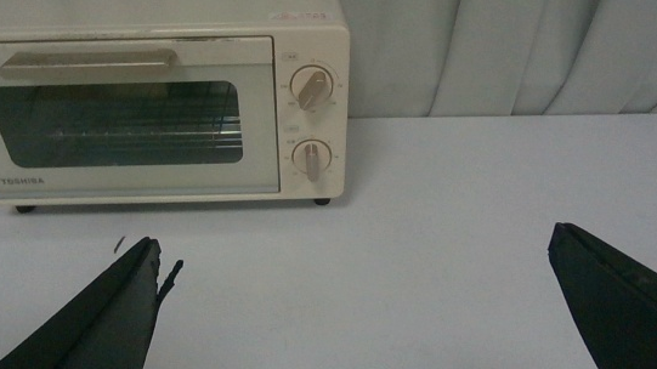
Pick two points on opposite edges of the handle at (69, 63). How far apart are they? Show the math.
Physical span ~ 13.5 cm
Endpoints: (1, 66), (172, 61)
Span in the image = sqrt((172 - 1)**2 + (66 - 61)**2) = 171 px
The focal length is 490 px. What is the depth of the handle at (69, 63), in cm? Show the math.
Distance from the camera = focal length * physical span / span in the image = 490 * 13.5 / 171 = 38.7 cm
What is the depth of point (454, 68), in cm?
57.6
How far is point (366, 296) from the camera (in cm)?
40.7
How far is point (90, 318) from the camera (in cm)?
7.5
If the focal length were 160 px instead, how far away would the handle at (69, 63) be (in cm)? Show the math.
Distance from the camera = focal length * physical span / span in the image = 160 * 13.5 / 171 = 12.6 cm
